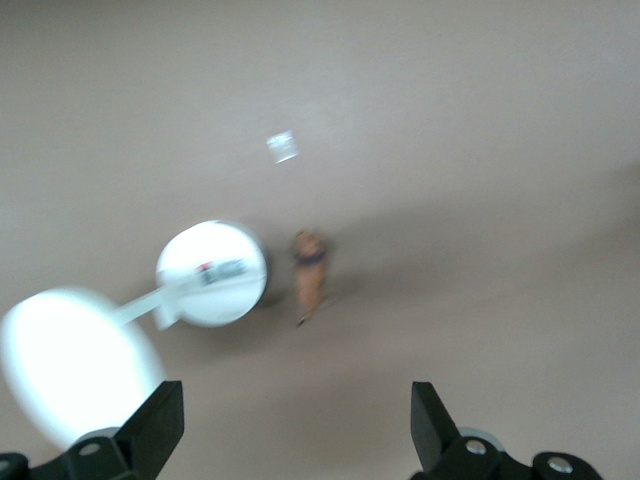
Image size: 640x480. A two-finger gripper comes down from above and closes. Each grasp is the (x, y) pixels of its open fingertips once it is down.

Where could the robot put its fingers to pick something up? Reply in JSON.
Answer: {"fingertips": [[287, 272], [332, 268]]}

